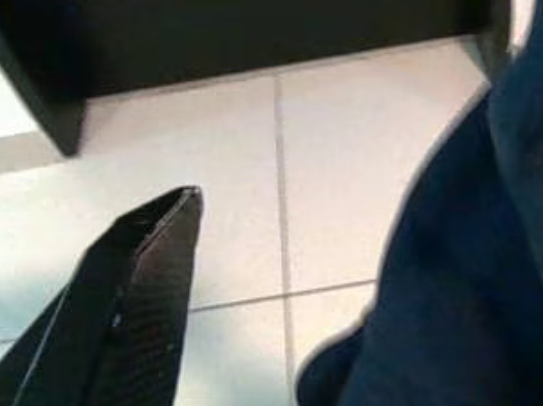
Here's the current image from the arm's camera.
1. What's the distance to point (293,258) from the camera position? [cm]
103.2cm
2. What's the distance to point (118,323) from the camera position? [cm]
8.5cm
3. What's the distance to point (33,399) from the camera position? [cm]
7.7cm
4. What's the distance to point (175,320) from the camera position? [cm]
10.3cm
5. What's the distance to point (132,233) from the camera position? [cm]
9.9cm
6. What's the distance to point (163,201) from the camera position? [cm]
11.0cm
